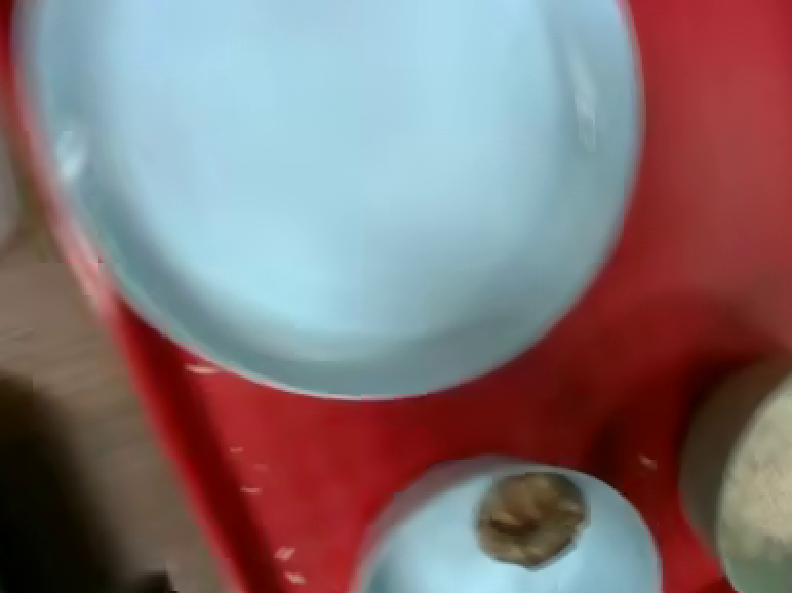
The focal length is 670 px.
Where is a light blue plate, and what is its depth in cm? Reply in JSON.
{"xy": [339, 165], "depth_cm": 22.2}
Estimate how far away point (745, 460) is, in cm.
29.3
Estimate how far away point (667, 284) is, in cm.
27.8
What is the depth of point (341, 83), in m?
0.216
